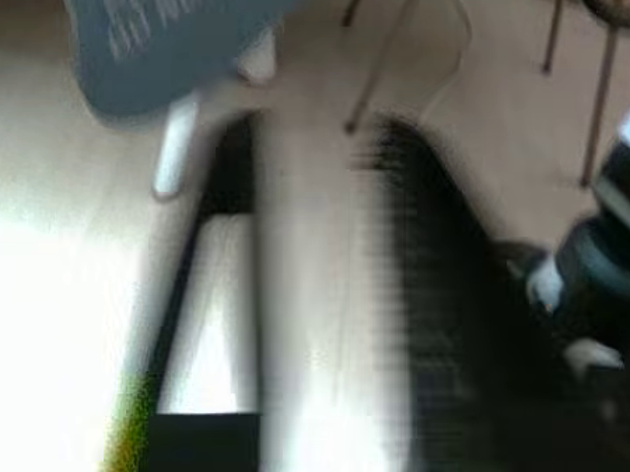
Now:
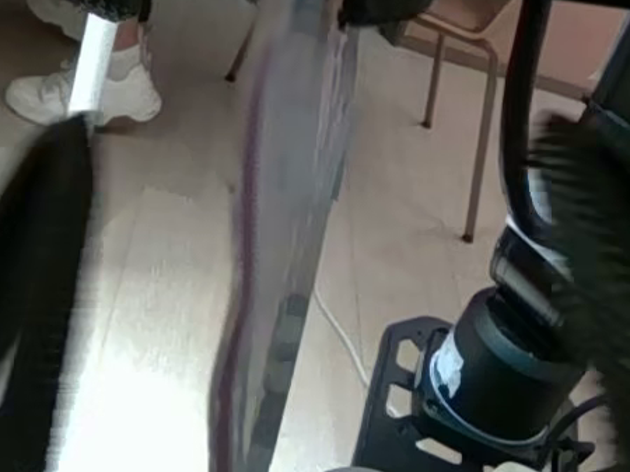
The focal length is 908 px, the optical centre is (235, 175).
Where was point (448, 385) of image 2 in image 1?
[546, 303]
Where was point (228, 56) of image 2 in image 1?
out of view
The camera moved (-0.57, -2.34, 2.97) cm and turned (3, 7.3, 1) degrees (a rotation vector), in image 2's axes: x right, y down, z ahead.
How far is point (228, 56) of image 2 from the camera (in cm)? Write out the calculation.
In image 1: out of view, so can't triangulate
Depth by eye ≈ 202.7 cm
